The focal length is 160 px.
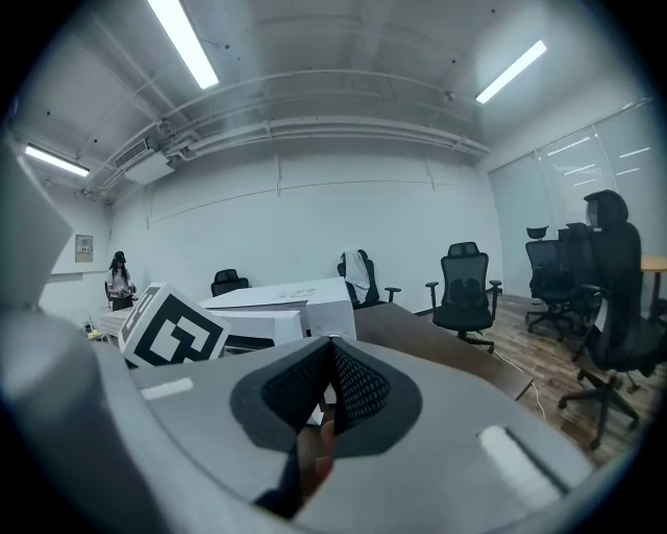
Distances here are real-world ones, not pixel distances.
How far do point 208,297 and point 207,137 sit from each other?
2.226 m

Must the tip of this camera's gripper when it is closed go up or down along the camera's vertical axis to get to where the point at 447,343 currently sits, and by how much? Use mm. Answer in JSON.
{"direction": "down", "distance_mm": 222}

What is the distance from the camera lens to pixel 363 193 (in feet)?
7.067

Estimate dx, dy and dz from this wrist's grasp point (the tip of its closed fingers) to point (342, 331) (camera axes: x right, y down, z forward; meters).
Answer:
(0.023, 0.075, 0.172)

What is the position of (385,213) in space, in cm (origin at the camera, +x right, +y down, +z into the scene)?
(74.1, -70.6, 217.3)

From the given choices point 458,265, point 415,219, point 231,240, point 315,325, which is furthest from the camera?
point 415,219

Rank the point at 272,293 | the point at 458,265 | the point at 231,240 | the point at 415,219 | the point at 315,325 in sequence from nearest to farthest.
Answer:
the point at 315,325 < the point at 272,293 < the point at 458,265 < the point at 231,240 < the point at 415,219

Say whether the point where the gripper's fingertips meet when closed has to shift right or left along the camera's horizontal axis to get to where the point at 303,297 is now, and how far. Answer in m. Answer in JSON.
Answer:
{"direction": "left", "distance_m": 0.057}

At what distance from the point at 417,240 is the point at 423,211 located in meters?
0.500

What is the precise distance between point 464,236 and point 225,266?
3850 millimetres

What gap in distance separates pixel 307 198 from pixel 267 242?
32.21 inches

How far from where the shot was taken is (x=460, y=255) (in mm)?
1467

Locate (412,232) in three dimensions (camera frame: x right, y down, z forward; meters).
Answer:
(1.172, -0.449, 2.203)

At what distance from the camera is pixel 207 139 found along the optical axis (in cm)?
138.2

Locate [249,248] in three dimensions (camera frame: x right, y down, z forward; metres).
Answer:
(-1.148, -0.181, 2.001)

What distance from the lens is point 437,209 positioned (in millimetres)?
2257

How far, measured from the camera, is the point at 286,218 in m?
2.053

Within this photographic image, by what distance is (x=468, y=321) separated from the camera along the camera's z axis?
1031mm

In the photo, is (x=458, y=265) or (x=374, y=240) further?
(x=374, y=240)

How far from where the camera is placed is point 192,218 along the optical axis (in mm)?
1921

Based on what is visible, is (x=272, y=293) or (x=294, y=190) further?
(x=294, y=190)

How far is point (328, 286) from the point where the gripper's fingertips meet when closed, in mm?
328

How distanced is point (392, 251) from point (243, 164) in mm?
2612

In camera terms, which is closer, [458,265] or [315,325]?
[315,325]

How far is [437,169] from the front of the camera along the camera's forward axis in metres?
2.293

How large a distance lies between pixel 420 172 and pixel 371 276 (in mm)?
1965

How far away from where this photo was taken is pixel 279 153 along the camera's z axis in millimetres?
2063
